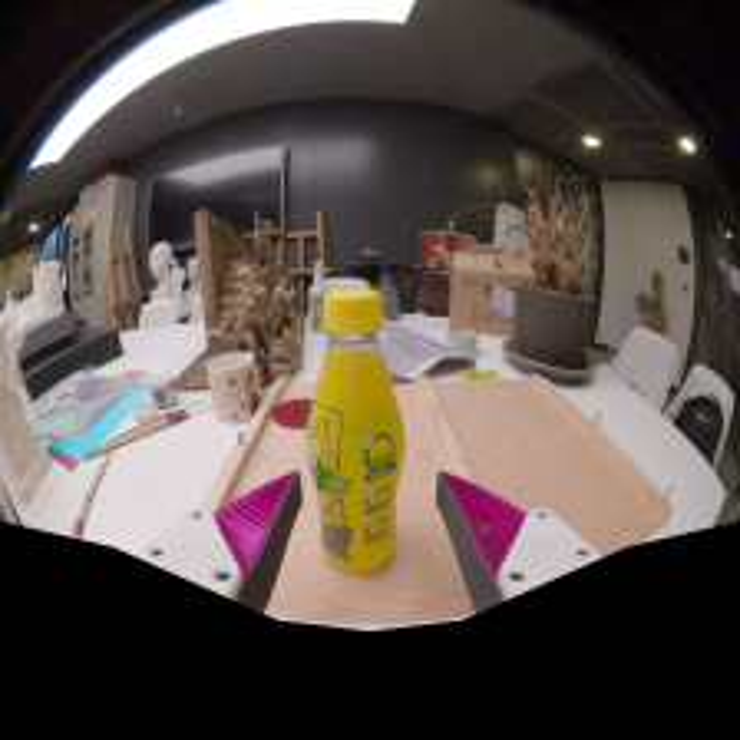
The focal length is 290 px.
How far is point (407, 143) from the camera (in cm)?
209.9
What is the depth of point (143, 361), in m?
0.690
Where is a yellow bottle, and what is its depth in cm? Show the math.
Position in the image: (355, 444)
Opposite edges: (308, 432), (401, 432)
Size in pixels = 401 - 308 = 93 px
Physical size: about 5.3 cm
Depth = focal length * physical size / size in pixels = 290 * 5.3 / 93 = 16.5 cm
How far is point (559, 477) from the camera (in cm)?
30.2
